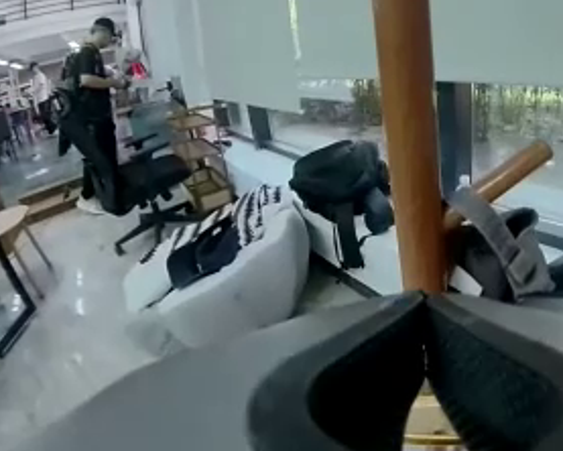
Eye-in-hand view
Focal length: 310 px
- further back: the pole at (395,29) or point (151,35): point (151,35)
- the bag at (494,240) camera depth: 0.17 meters
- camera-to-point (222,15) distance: 2.03 meters
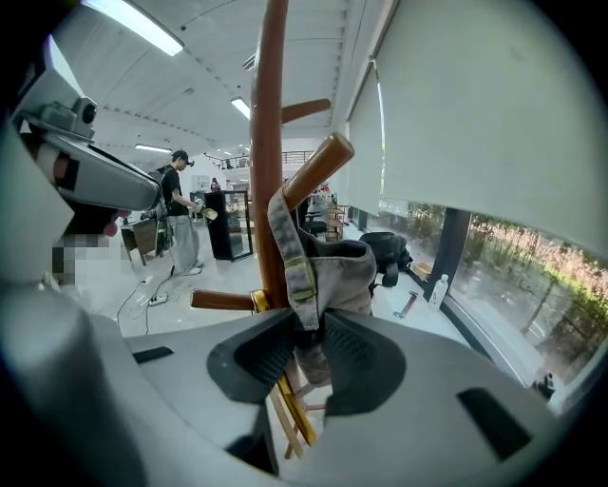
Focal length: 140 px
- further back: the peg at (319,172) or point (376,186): point (376,186)
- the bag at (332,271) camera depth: 0.11 meters
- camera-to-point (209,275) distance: 1.77 meters
